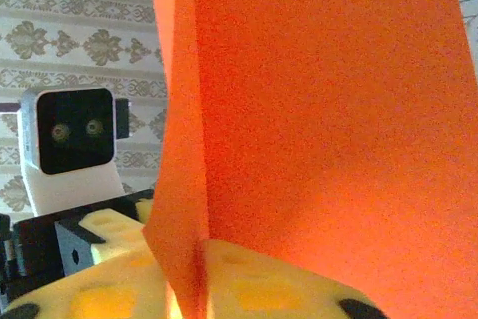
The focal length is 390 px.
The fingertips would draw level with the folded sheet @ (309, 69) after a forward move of 51 millimeters.
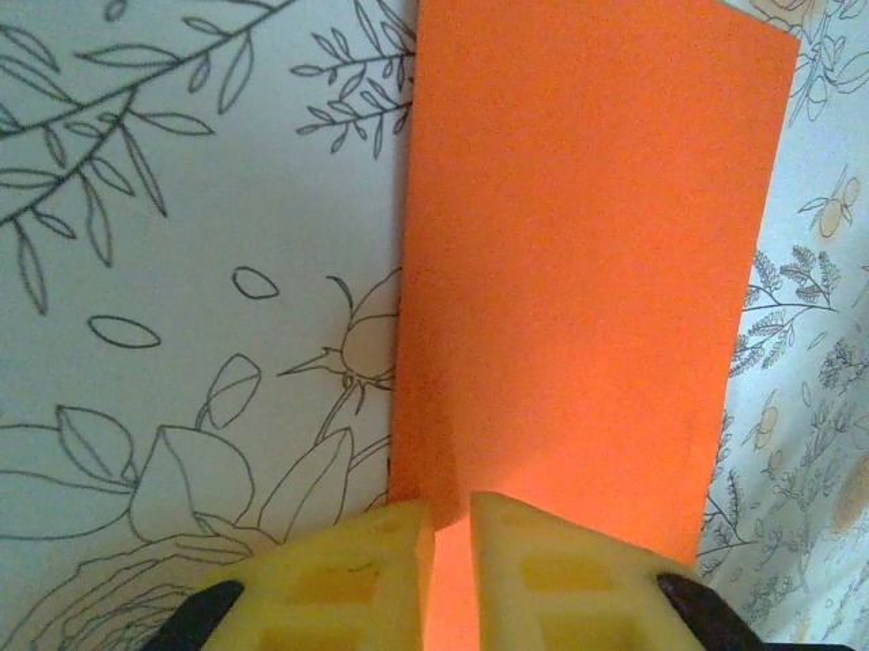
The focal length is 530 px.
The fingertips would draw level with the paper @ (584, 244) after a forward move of 22 millimeters.
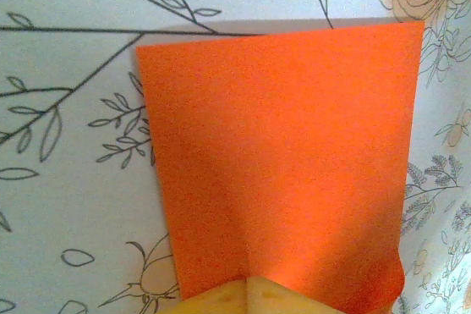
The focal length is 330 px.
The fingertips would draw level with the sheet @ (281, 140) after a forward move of 11 millimeters.
